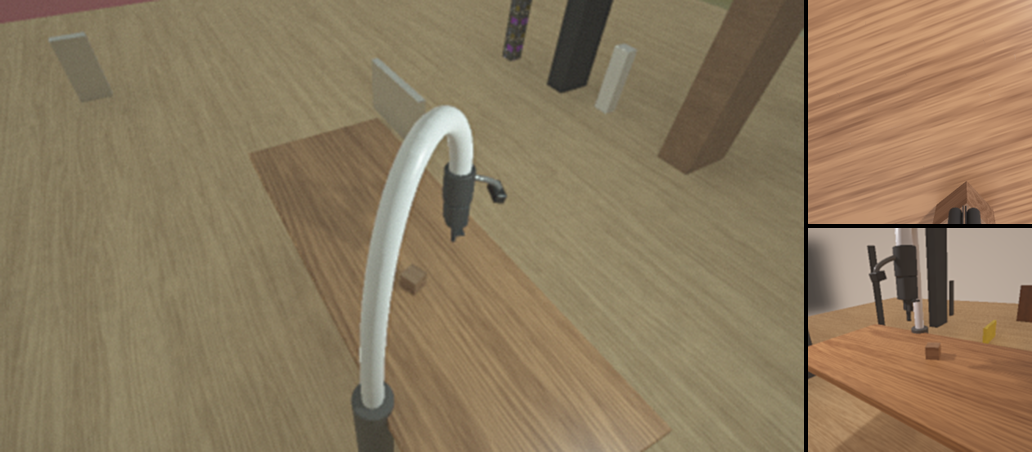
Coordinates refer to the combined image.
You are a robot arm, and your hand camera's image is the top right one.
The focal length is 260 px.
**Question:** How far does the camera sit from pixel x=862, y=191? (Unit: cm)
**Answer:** Looks like 32.3 centimeters.

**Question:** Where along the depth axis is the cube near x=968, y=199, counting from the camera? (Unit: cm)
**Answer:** 26.0 centimeters.

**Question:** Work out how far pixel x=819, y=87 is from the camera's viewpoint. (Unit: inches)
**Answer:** That's 12.0 inches.

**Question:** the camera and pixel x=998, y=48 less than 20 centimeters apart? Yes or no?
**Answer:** no

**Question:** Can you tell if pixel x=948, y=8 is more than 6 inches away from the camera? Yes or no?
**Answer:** yes

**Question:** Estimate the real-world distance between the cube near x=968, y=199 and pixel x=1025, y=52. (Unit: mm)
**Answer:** Around 165 millimeters.

